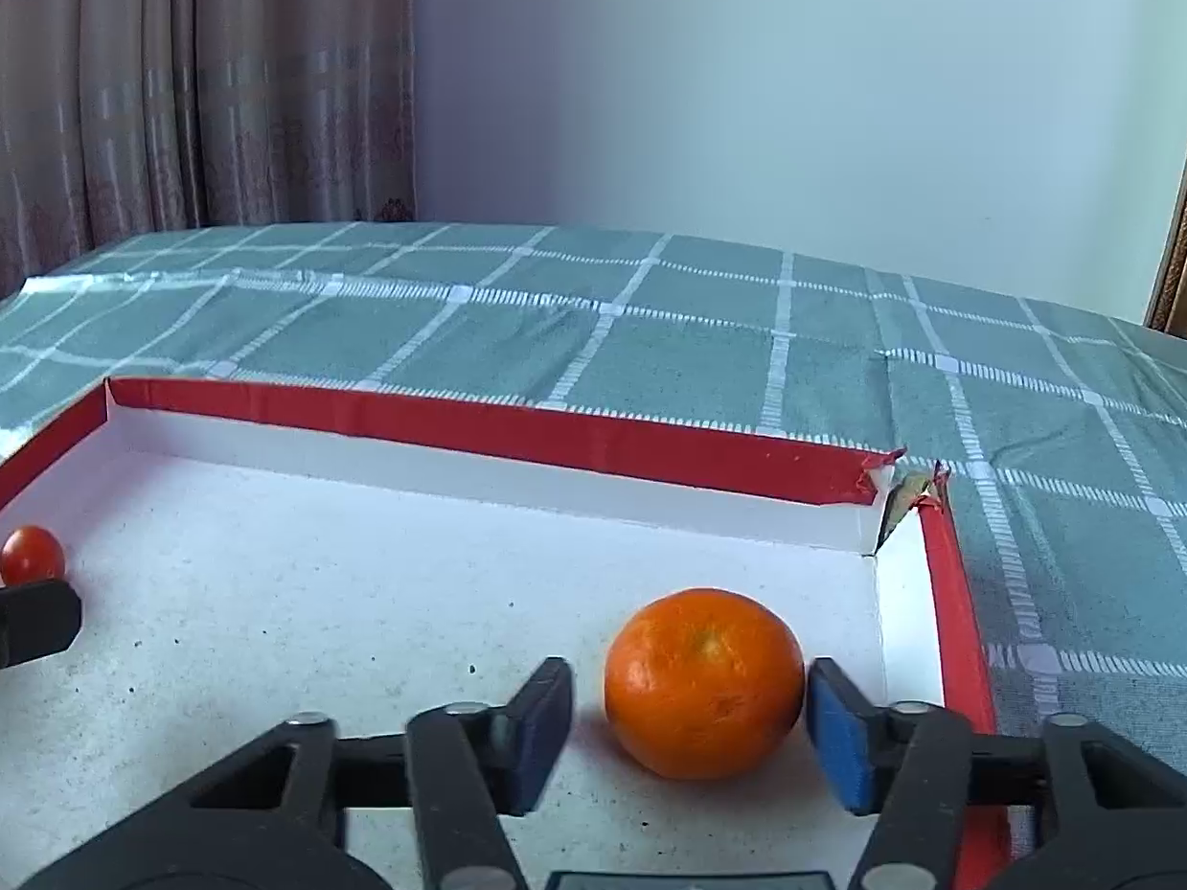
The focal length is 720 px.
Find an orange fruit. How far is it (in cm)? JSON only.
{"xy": [705, 674], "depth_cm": 14.5}
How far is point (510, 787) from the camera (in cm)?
9.1
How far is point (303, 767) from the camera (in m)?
0.073
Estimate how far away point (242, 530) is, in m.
0.210
